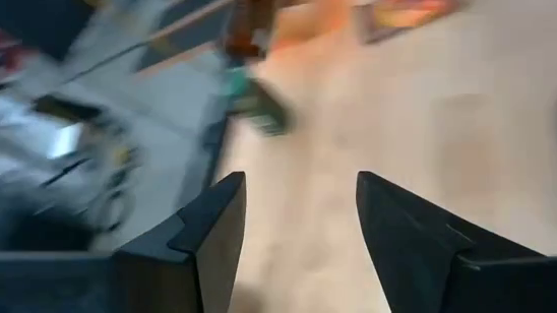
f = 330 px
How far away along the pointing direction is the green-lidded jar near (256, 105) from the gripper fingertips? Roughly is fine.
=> 12 in
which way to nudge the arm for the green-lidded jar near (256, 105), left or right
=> left
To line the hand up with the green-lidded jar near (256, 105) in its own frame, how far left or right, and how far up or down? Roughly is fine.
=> 1 in left, 2 in down
